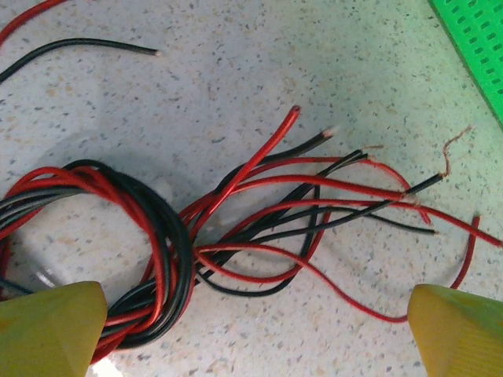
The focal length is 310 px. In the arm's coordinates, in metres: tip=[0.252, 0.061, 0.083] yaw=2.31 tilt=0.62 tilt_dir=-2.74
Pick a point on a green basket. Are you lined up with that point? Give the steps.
Green basket: pixel (474, 23)
Spot straight below the gripper: (228, 270)
Error right in the picture ≈ 0.147 m
Error up in the picture ≈ 0.145 m
Picture right, in the arm's axes = (cos(yaw), sin(yaw)) = (cos(2.31), sin(2.31)) = (-0.674, 0.739)
Picture up, in the arm's axes = (-sin(yaw), cos(yaw)) = (-0.739, -0.674)
Move = error right * picture right + error up * picture up = 0.147 * (-0.674, 0.739) + 0.145 * (-0.739, -0.674) = (-0.206, 0.011) m
Target = tip + move = (0.252, 0.061) + (-0.206, 0.011) = (0.046, 0.072) m
Length of the move = sqrt((-0.206)^2 + 0.011^2) = 0.206 m
Lined up (within 0.02 m)? 0.206 >= 0.02, so no
